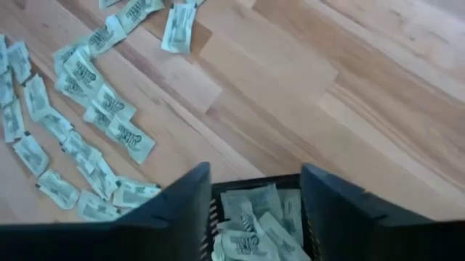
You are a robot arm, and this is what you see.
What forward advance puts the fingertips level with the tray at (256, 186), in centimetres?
10.2 centimetres or so.
